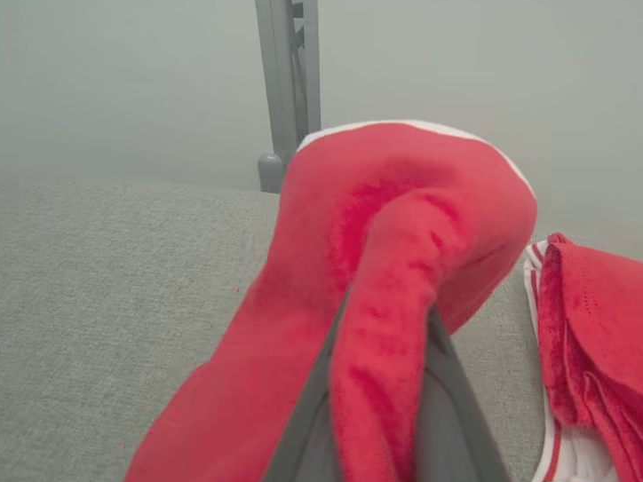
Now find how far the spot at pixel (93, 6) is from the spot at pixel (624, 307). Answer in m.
0.671 m
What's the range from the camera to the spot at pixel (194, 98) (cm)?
64.0 cm
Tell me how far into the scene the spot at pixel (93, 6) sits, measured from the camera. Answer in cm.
59.0 cm
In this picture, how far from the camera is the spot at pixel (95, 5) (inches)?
23.2 in
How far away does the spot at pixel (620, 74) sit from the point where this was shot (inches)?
18.1 in
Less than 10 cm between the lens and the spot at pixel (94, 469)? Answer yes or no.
no
